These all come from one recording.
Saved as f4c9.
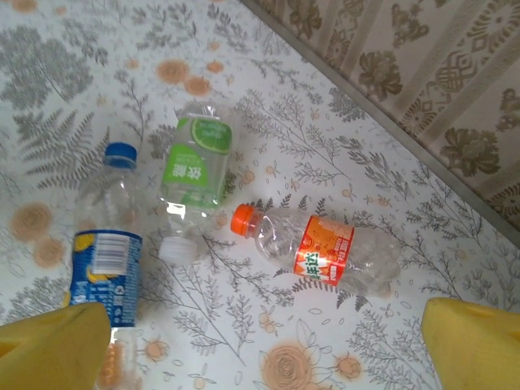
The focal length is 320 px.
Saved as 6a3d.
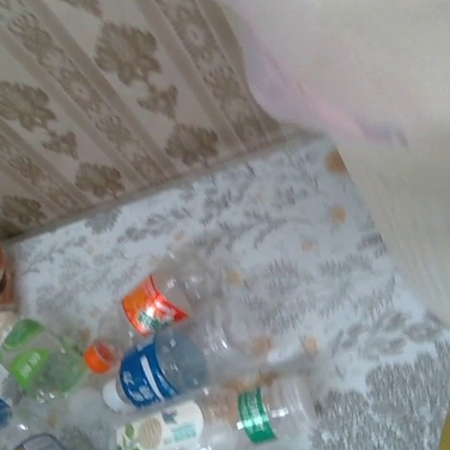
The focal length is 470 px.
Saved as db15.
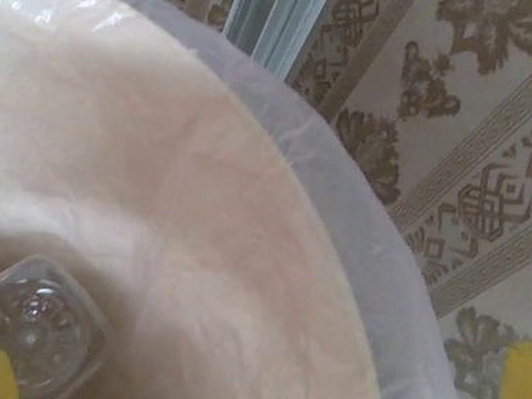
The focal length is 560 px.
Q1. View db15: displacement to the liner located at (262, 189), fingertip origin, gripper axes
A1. 2 mm to the right, then 2 mm up, then 62 mm forward

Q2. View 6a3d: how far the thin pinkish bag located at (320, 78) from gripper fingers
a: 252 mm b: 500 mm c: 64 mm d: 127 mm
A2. d: 127 mm

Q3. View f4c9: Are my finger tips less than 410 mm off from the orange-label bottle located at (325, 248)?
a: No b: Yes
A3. b: Yes

